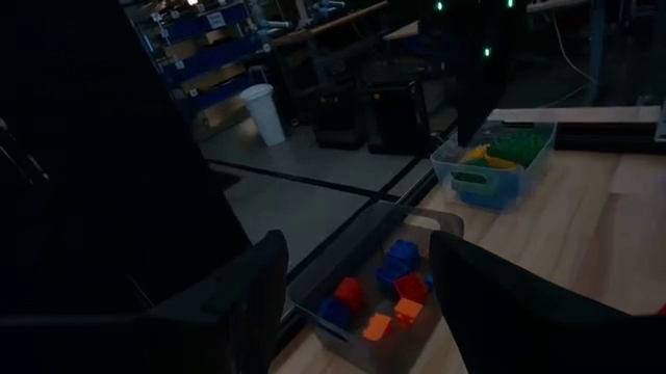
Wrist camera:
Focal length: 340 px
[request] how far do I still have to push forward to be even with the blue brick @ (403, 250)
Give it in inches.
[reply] about 12.1 in
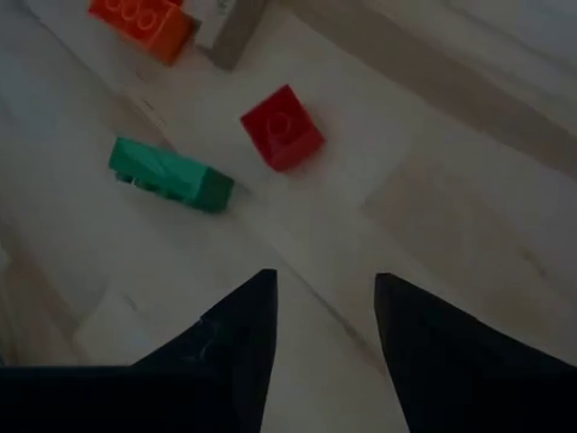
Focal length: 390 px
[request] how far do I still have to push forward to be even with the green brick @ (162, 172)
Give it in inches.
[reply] about 4.2 in
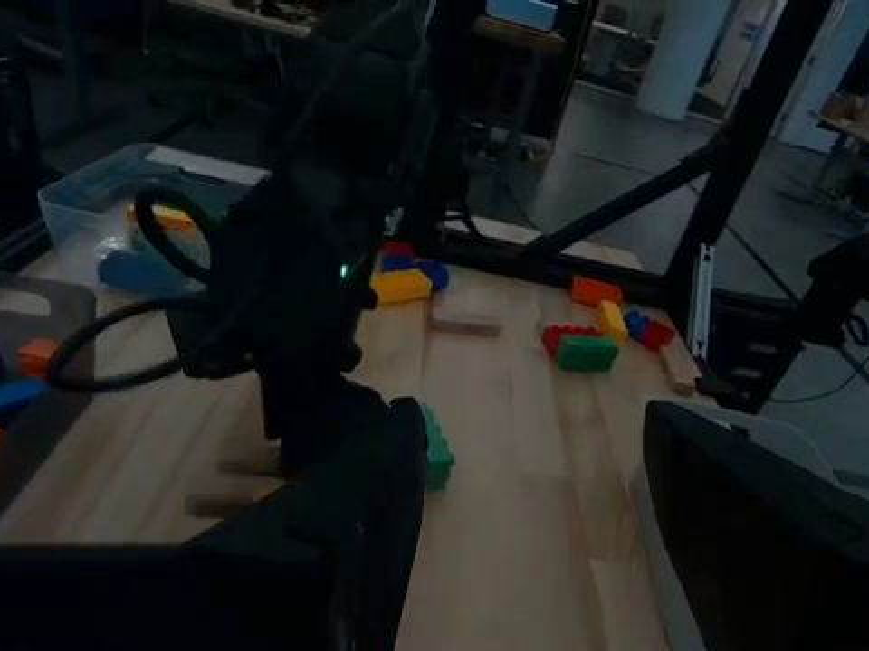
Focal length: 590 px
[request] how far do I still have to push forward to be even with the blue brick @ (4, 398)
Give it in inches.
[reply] about 9.4 in
